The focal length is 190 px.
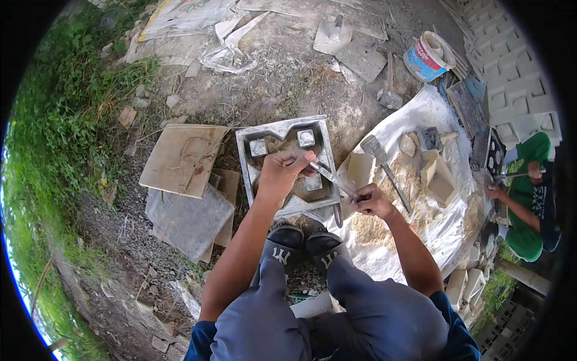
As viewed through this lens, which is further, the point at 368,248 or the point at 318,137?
the point at 368,248

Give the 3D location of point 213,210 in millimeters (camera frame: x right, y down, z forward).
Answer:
(-211, 70, 519)

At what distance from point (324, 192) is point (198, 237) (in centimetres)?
40.8

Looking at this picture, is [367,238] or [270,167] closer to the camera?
[270,167]

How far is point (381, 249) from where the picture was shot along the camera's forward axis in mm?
584

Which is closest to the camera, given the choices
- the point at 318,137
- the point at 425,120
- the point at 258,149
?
the point at 258,149

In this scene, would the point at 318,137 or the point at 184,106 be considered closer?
the point at 318,137

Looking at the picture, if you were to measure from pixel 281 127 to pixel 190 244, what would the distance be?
448 mm

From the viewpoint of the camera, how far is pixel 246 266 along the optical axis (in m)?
0.327

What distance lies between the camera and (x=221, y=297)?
0.925 feet

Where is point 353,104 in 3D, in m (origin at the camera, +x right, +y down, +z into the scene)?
(0.241, -0.287, 0.572)

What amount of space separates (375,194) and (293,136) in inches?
10.54

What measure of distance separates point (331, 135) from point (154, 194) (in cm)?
63.9

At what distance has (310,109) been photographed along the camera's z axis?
1.886 ft

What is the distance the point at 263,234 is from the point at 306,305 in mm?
399

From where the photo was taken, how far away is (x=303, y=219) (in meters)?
0.597

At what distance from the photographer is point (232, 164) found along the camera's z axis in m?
0.586

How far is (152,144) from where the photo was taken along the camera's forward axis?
1.890ft

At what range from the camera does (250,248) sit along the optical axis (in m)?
0.331

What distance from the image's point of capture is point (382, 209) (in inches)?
15.86

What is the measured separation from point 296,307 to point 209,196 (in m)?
0.481

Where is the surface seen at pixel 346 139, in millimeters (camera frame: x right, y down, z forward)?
(205, -156, 580)

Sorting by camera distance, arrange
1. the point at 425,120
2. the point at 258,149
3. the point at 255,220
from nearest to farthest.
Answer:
1. the point at 255,220
2. the point at 258,149
3. the point at 425,120
